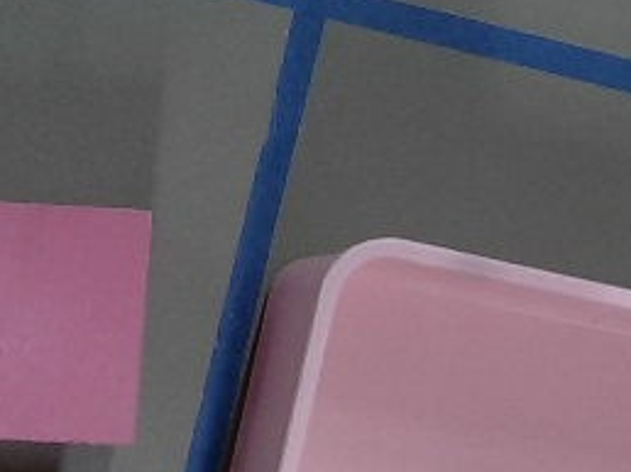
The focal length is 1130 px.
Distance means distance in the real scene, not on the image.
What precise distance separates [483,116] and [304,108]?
56 mm

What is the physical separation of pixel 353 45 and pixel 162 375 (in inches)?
4.61

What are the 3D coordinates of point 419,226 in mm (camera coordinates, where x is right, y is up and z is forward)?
(32, 3, 360)

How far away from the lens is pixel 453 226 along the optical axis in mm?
362

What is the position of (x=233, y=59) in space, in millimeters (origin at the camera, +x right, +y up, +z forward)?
(-25, 54, 344)

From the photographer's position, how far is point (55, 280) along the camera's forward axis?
27.7 cm

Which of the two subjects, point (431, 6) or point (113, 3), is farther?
point (431, 6)

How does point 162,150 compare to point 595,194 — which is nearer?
point 162,150

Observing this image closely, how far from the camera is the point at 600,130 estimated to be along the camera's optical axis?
37.1cm

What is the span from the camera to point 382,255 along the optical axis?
9.79 inches

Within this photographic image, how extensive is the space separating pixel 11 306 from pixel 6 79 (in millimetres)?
86

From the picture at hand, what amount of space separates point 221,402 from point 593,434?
11.9 cm

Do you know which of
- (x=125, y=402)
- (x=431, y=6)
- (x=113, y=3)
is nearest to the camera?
(x=125, y=402)

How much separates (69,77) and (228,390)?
10.8 cm

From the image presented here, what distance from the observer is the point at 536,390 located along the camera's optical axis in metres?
0.368

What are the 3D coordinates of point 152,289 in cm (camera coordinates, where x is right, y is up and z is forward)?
(-5.0, -1.6, 34.2)

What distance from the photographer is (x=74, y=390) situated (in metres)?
0.280

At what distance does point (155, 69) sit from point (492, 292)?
0.408ft

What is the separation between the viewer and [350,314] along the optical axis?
13.92 inches

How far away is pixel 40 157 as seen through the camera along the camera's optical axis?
0.333m

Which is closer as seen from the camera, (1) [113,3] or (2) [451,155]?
(1) [113,3]

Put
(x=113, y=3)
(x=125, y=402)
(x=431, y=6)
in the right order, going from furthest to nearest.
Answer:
(x=431, y=6)
(x=113, y=3)
(x=125, y=402)

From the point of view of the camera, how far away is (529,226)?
14.47 inches
